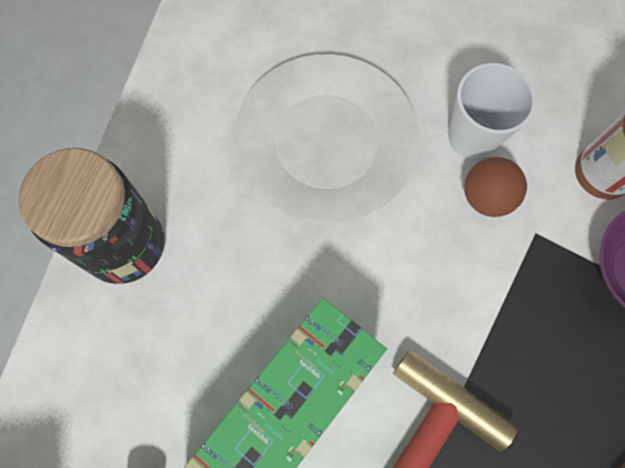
> Quick one: depth of the cup located at x=489, y=107 in millimeters?
Around 595 millimetres.
> Which one is less deep in the scene, the ball located at x=495, y=186 or the jar located at x=91, y=215?
The jar.
> Tell me how far into the scene the hammer located at x=446, y=413 sits, measured from the camera. Use millimeters.
Around 510 millimetres.
> Say the depth of pixel x=557, y=249. Use millimeters.
Around 579 millimetres.
> i need the depth for pixel x=283, y=326
Use millimeters.
Around 555 millimetres.
> Estimate depth: pixel x=456, y=132. Use millimeters.
Around 571 millimetres.
> How far is the jar located at x=91, y=215 located from the cup located at x=489, y=107 in millimeters?
Around 387 millimetres.
> Depth comparison between pixel x=48, y=45 and pixel x=139, y=231: which is farther?
Pixel x=48, y=45.
